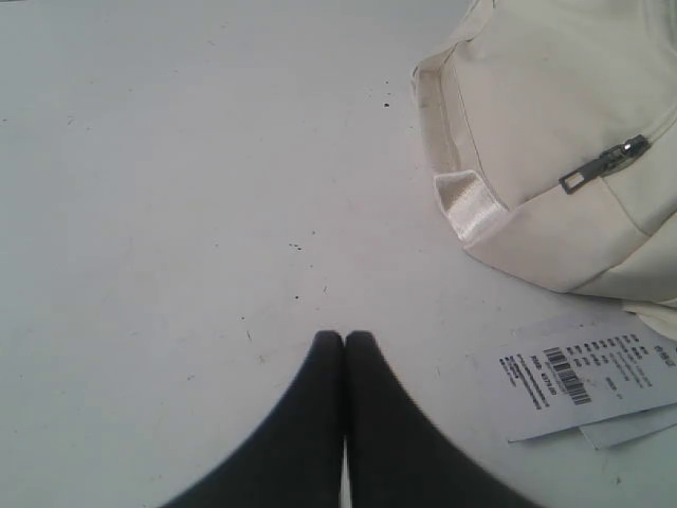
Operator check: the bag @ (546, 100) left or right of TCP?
right
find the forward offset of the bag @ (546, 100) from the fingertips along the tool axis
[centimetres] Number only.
19.7
